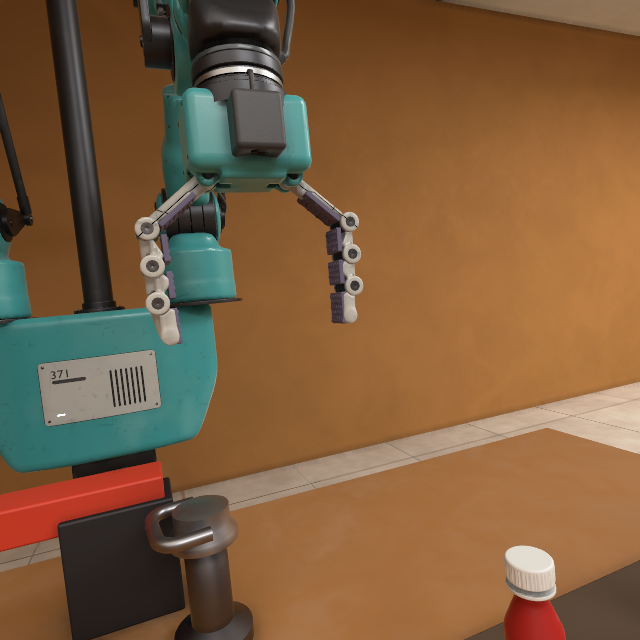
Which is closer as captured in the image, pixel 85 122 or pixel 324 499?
pixel 324 499

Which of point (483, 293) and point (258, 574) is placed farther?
point (483, 293)

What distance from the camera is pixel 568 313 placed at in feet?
10.695

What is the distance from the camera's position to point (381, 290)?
2.697m

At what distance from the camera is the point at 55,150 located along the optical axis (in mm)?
2067

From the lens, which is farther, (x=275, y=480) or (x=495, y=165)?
(x=495, y=165)

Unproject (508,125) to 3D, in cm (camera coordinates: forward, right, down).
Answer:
(303.2, 127.9, -132.0)

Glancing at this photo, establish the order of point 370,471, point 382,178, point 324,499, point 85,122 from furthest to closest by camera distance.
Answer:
point 382,178 → point 370,471 → point 85,122 → point 324,499

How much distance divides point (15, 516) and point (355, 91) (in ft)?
9.137

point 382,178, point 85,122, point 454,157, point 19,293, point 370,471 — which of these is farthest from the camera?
point 454,157

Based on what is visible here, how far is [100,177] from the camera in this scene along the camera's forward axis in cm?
213.6

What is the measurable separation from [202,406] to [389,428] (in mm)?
2072

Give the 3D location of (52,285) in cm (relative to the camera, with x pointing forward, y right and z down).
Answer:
(207.1, -124.0, -16.0)

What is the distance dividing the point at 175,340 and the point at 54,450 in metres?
0.584

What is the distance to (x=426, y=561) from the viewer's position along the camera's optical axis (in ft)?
1.108

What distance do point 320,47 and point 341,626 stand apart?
284.4 cm

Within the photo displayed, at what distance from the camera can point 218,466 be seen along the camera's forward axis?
236.0 centimetres

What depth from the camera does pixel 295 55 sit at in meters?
2.479

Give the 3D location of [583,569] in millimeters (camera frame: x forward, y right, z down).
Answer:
(311, 184, 174)

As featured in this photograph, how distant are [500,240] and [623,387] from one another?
1587mm

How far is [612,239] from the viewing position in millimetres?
3415

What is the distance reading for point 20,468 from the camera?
717 millimetres

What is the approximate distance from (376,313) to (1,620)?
2449 millimetres
